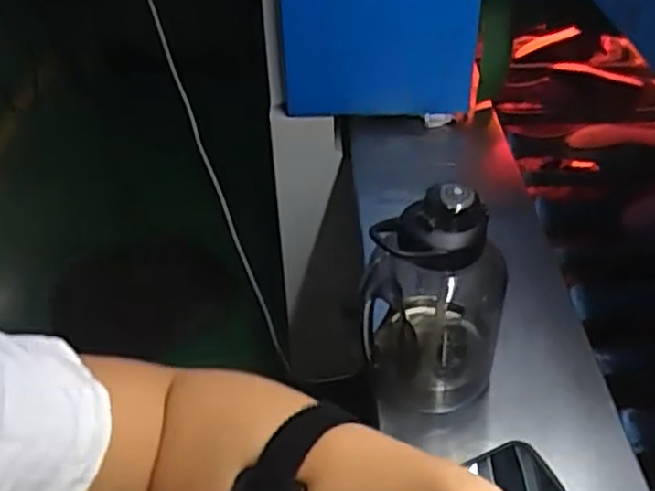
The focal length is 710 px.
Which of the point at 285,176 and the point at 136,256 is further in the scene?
the point at 136,256

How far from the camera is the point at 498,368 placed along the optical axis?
2.302 feet

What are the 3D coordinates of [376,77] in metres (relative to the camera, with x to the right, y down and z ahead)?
(0.103, -0.338, 1.422)

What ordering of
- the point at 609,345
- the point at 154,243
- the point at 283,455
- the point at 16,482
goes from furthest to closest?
the point at 154,243
the point at 609,345
the point at 283,455
the point at 16,482

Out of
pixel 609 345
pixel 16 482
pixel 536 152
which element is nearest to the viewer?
pixel 16 482

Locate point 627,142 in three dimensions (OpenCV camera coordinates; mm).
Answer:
(494, -170, 1121)

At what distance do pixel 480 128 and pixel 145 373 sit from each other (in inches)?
36.00

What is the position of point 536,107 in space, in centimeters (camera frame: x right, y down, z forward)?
(40.9, -26.9, 134.3)

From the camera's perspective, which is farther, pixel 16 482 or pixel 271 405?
pixel 271 405

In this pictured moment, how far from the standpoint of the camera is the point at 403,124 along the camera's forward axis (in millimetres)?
1112

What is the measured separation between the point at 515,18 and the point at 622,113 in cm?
42.0

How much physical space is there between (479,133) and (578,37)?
18.01 inches

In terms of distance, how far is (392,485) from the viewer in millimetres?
256

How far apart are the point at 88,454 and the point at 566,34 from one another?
1364 millimetres

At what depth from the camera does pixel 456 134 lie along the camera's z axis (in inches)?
44.53

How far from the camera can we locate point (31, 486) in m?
0.26

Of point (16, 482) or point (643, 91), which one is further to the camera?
point (643, 91)

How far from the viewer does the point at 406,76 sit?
1488 millimetres

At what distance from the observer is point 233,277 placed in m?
2.06

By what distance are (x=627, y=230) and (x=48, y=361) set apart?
2.807 ft

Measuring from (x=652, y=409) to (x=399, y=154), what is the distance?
1.699 ft

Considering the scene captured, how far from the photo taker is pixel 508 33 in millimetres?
1060

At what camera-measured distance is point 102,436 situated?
0.29 metres
